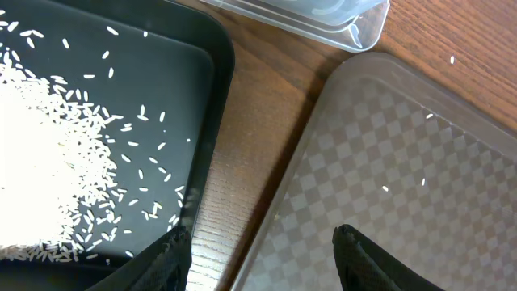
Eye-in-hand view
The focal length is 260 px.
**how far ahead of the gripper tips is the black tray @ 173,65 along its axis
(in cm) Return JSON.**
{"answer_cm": 11.4}

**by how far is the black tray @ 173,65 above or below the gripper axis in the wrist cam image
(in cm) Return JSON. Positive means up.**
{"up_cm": 4.3}

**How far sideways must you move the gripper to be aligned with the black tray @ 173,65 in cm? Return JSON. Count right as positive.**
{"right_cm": -5.9}

